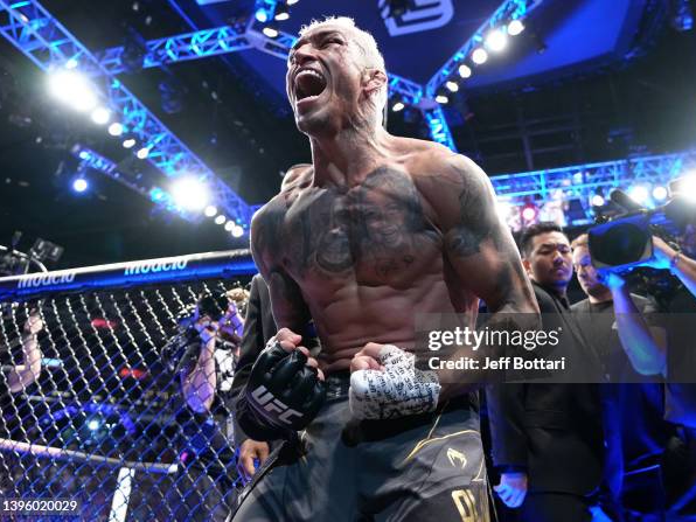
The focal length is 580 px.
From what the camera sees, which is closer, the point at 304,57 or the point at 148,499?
the point at 304,57

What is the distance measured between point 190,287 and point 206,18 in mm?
6818

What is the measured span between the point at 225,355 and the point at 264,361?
1997 millimetres

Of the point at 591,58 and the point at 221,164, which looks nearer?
the point at 591,58

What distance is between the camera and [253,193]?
11062 millimetres

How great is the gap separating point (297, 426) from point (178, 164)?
29.1ft

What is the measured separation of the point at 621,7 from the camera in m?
7.35

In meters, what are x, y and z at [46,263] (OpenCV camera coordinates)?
(-5.52, 0.04, 10.55)

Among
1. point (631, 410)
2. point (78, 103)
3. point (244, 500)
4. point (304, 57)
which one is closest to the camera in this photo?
point (244, 500)

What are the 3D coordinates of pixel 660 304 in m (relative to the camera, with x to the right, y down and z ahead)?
(1.35, 0.19, 2.48)

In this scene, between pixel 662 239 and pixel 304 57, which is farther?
pixel 662 239

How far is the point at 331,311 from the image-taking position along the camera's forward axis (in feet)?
4.52

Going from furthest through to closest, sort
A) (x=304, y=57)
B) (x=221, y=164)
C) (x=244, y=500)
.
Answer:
(x=221, y=164), (x=304, y=57), (x=244, y=500)

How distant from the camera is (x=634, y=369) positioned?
8.03 feet

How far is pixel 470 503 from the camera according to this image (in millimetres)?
1068

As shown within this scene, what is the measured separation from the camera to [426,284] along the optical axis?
1.30 metres

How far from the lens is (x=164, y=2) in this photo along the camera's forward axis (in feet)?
25.3

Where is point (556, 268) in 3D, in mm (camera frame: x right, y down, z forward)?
(1038, 35, 2863)

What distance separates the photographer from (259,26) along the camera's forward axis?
22.2ft

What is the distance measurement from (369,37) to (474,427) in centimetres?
115

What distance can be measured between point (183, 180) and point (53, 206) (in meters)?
3.41

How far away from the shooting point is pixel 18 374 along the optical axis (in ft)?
7.85

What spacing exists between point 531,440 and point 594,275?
1026 mm
